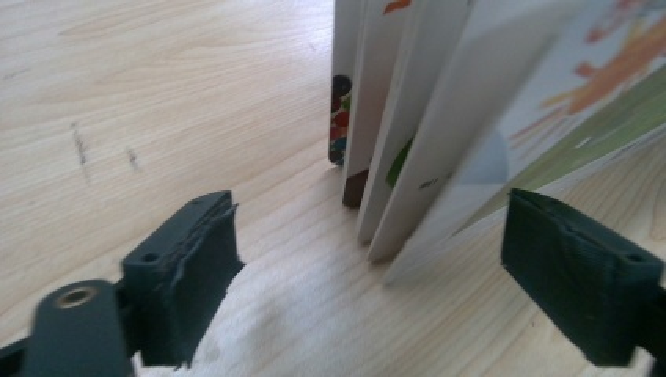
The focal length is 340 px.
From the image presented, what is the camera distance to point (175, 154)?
6.73 inches

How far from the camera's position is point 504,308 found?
14.0 centimetres

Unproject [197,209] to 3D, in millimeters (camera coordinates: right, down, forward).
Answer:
(-34, 5, 85)

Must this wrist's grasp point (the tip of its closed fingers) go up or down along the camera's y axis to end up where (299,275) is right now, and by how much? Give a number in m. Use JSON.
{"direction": "down", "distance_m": 0.029}

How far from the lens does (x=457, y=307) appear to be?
139 mm

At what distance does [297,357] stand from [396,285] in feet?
0.159

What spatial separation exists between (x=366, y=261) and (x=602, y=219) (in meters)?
0.117

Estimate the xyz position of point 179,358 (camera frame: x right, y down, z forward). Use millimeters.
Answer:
(-32, 35, 70)

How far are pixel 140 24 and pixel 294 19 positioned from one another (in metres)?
0.101

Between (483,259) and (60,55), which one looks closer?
(483,259)

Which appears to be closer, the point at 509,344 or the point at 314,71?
the point at 509,344

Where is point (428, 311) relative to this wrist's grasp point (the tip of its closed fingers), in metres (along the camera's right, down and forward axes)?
(0.029, 0.042, 0.024)

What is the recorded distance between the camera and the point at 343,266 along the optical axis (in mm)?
146

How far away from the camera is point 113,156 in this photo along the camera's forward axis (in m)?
0.169

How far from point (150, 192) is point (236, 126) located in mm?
54

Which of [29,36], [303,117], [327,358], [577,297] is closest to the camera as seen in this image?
[577,297]

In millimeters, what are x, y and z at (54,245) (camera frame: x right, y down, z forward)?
(-120, 24, 145)

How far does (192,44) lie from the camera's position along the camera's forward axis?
214 millimetres

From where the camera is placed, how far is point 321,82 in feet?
0.660

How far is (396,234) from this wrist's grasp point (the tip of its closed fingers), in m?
0.023

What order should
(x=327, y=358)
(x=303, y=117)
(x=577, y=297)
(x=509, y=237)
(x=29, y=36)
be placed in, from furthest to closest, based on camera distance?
(x=29, y=36) > (x=303, y=117) > (x=327, y=358) > (x=509, y=237) > (x=577, y=297)

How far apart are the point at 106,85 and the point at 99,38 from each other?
0.044 metres

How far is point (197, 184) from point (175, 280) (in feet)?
0.340

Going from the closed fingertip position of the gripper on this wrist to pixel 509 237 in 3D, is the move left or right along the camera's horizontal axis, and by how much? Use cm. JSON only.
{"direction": "right", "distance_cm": 3.8}

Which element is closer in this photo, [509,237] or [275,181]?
[509,237]

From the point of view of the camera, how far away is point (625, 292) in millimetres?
59

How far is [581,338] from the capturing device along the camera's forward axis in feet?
0.227
